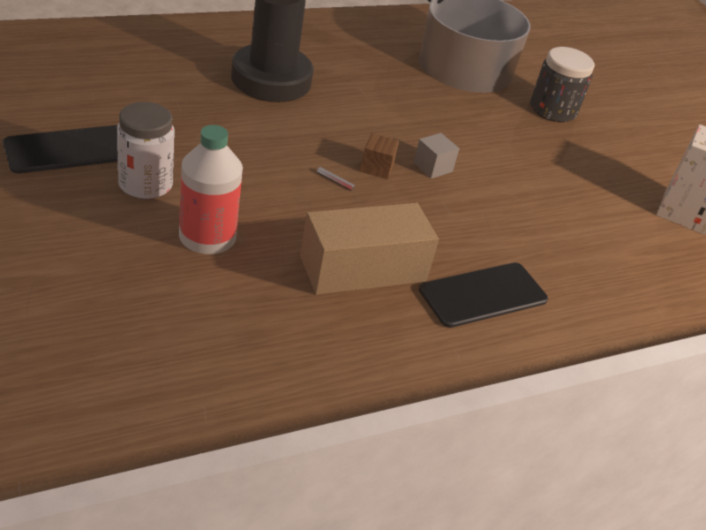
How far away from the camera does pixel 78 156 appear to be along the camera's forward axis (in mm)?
1138

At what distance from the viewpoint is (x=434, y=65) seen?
4.743 ft

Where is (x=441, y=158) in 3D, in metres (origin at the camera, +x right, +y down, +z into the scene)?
(0.124, -0.149, 1.228)

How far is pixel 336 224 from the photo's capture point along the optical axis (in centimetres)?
102.2

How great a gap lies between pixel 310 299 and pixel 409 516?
1.018ft

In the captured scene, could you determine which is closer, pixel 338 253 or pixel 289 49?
pixel 338 253

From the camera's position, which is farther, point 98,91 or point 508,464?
point 98,91

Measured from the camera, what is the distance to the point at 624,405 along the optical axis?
2.688 feet

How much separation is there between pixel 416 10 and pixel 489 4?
0.573 feet

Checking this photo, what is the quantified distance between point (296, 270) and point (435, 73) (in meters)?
0.550

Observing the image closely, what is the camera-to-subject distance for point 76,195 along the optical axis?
3.588ft

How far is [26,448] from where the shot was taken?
0.818 metres

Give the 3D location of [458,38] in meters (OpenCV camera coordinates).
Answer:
(0.167, -0.359, 1.390)

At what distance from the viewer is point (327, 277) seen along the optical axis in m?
1.017

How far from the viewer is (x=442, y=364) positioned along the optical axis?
3.220 feet

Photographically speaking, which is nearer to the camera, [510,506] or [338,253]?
[510,506]

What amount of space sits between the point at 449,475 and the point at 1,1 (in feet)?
8.635
